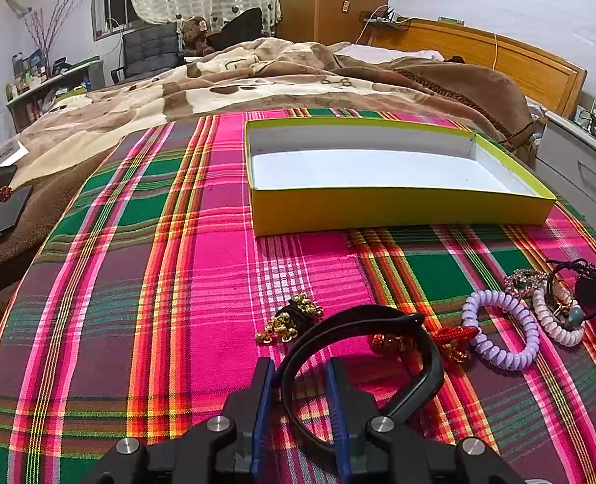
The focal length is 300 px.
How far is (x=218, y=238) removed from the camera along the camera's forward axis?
19.1 cm

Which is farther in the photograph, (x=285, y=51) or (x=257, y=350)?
(x=285, y=51)

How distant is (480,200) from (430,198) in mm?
47

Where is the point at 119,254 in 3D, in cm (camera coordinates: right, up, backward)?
(-12.1, -0.4, -17.9)

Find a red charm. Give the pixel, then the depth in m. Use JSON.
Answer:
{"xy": [454, 335], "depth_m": 0.119}

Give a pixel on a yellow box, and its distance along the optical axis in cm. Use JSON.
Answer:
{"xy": [400, 210], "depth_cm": 19.6}

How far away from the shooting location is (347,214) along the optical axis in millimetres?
191

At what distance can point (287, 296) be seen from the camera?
0.512 ft

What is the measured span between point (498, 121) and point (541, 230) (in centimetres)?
70.6

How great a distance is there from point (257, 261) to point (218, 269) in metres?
0.02

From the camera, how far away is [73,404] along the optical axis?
0.10 metres

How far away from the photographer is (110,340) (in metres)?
0.13

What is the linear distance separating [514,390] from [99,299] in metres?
0.24

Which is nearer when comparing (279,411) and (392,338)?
(279,411)

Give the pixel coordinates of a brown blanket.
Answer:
(258,83)

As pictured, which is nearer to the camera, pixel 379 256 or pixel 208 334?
pixel 208 334

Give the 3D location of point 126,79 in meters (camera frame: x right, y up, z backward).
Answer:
(-1.294, 1.306, -1.791)

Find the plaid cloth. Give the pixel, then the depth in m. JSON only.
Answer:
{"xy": [160, 289], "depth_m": 0.157}

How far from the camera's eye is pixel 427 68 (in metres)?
0.88

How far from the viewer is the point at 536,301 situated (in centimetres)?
14.9

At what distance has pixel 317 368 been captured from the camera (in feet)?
0.41

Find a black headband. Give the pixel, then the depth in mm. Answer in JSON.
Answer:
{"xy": [425, 362], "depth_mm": 103}
